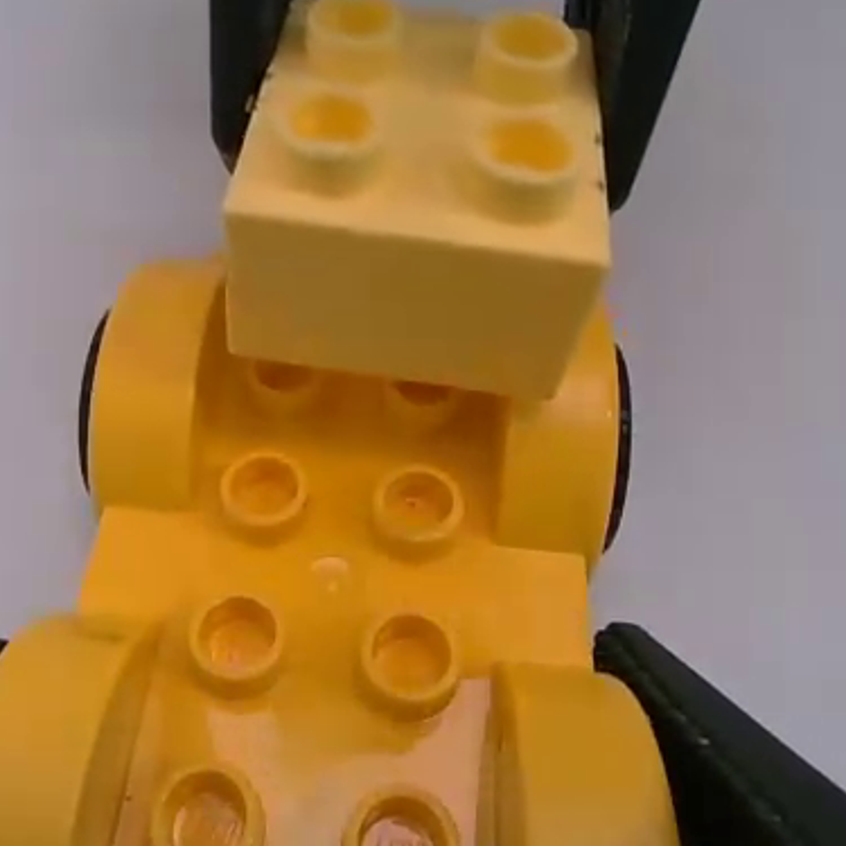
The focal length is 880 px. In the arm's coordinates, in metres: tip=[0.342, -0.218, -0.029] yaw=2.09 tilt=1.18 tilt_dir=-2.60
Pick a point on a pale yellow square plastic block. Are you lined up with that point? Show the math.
Pale yellow square plastic block: at (418, 219)
Going straight down, the gripper lands at: (303, 682)
Error right in the picture ~ 0.013 m
Error up in the picture ~ 0.020 m
Picture right, in the arm's axes = (cos(yaw), sin(yaw)) = (cos(2.09), sin(2.09)) = (-0.496, 0.868)
Picture up, in the arm's axes = (-sin(yaw), cos(yaw)) = (-0.868, -0.496)
Move = error right * picture right + error up * picture up = 0.013 * (-0.496, 0.868) + 0.020 * (-0.868, -0.496) = (-0.024, 0.001) m
Goal = tip + move = (0.342, -0.218) + (-0.024, 0.001) = (0.318, -0.217) m
Distance to move = sqrt((-0.024)**2 + 0.001**2) = 0.024 m
Lined up (within 0.02 m)? 0.024 >= 0.02, so no
